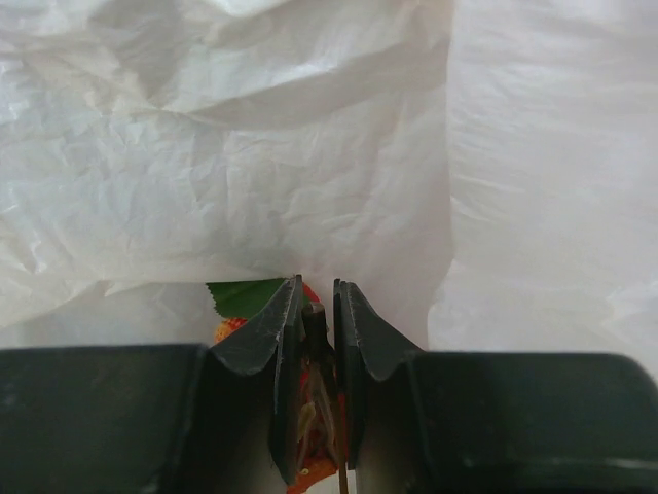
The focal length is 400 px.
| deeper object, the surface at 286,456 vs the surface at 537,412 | surface at 286,456 |
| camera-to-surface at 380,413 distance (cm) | 5.1 |
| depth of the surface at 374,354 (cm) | 8.2 |
